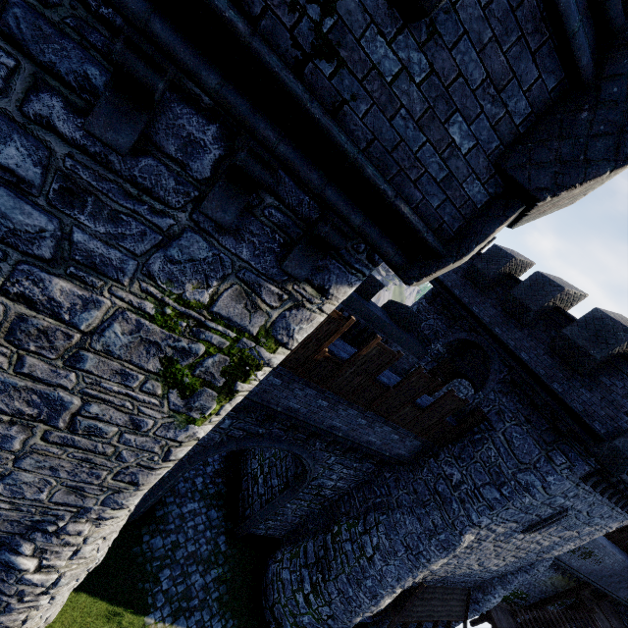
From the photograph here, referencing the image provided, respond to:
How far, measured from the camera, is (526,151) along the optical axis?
2.79 metres

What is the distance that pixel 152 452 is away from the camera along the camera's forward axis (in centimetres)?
520

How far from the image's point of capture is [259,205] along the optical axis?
3223 millimetres

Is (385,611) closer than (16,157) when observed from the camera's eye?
No

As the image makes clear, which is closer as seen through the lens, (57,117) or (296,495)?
(57,117)

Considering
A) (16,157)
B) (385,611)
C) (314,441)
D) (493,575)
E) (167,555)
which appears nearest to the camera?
(16,157)

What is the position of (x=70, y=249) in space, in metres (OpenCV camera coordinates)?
(-2.43, -0.64, 3.13)

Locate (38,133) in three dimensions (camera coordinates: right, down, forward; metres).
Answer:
(-2.26, -1.48, 2.57)

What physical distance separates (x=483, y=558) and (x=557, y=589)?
16.9 meters

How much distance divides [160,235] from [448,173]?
2.87 metres

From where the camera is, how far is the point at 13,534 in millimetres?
5820

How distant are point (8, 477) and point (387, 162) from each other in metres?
6.99

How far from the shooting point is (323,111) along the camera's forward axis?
7.87 feet

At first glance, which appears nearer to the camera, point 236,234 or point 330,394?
point 236,234

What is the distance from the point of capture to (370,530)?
12.4m

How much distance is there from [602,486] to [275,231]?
1342cm

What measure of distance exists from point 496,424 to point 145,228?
12.6 meters

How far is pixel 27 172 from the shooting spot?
2.71 m

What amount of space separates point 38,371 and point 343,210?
4161 mm

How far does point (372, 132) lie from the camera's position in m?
2.58

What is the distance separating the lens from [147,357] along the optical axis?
4.07 meters

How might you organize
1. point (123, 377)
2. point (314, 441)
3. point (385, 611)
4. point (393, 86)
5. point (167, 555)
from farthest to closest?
point (385, 611), point (167, 555), point (314, 441), point (123, 377), point (393, 86)

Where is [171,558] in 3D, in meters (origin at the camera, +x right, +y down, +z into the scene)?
(-5.59, 9.59, 12.30)
